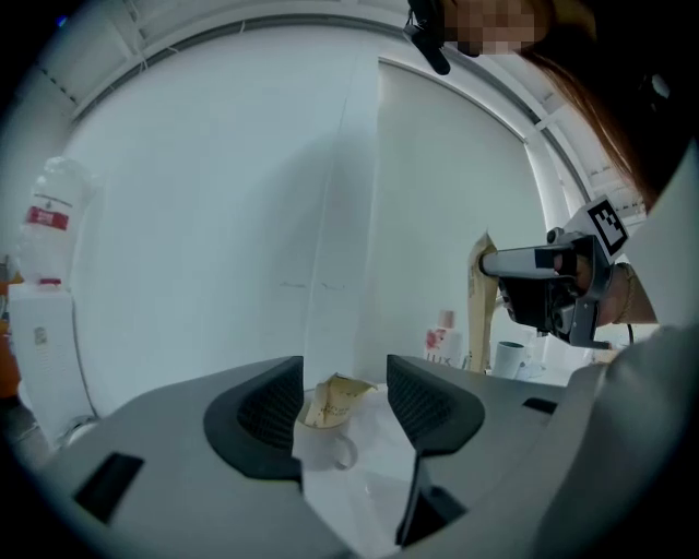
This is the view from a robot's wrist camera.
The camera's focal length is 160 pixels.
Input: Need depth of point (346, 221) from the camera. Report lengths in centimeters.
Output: 42.8
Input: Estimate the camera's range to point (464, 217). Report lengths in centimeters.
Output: 59.9
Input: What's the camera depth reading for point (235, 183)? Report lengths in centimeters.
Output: 30.8
